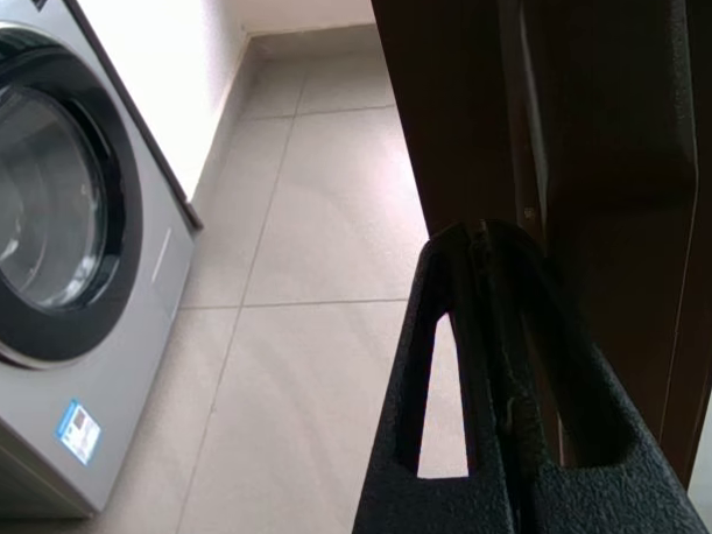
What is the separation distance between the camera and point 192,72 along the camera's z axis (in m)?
1.745

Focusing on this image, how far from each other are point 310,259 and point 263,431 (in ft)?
1.283

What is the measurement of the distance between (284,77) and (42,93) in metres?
0.901

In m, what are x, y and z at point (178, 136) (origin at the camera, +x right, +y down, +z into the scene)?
(-0.387, -0.282, 1.663)

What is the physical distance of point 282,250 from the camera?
5.335 feet

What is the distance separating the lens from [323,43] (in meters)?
2.020

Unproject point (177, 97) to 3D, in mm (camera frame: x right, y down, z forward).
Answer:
(-392, -370, 1676)

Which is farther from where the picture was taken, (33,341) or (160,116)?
(160,116)

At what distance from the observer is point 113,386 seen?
4.323 feet

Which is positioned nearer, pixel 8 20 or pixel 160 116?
pixel 8 20

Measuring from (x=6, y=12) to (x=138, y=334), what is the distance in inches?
22.33

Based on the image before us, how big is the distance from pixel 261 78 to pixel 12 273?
42.68 inches

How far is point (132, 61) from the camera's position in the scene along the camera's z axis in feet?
4.942

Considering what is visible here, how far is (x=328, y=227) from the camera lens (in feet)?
5.355

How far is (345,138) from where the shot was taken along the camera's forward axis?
1795 millimetres

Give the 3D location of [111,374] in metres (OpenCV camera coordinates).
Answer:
(-0.416, 0.181, 1.308)

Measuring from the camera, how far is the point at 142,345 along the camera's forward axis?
141.1cm

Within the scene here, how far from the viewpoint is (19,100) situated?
1.129 m

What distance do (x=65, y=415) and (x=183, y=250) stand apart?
0.485 m

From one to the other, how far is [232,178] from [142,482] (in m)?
0.739
